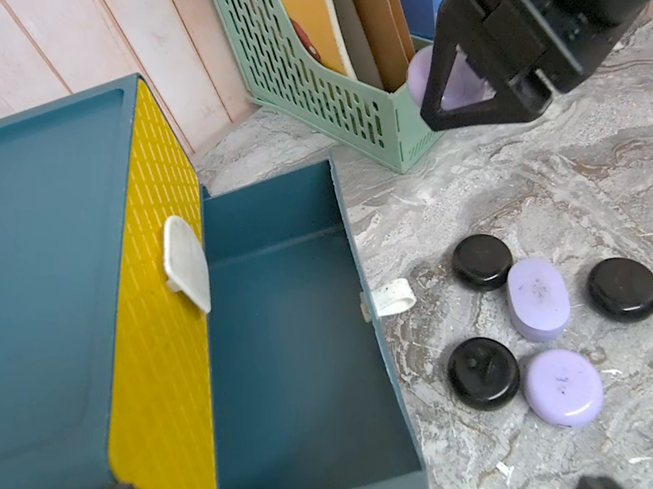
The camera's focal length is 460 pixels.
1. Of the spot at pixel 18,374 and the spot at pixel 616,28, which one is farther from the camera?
the spot at pixel 616,28
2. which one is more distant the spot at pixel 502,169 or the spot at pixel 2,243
the spot at pixel 502,169
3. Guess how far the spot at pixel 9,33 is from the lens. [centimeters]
42.6 cm
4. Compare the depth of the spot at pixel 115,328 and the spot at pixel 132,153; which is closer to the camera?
the spot at pixel 115,328
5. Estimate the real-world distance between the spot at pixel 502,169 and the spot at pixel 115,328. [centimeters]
38.2 cm
